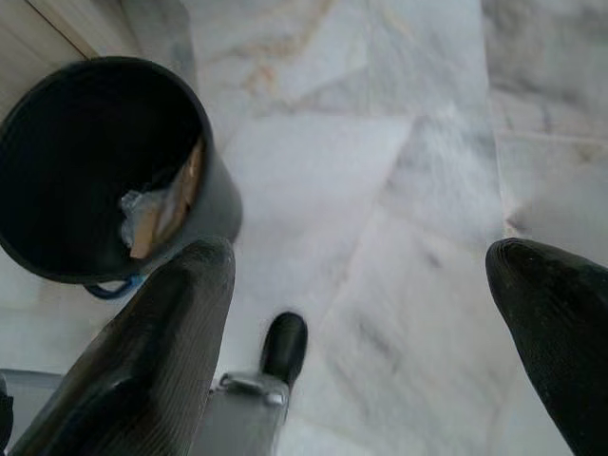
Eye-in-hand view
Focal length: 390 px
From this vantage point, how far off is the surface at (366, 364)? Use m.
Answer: 0.655 m
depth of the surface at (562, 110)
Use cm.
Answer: 70.3 cm
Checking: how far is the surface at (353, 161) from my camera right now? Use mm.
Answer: 713 mm
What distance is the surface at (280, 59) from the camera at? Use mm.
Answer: 755 mm
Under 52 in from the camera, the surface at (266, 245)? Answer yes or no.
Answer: yes
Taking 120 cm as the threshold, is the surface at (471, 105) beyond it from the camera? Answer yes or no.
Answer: no
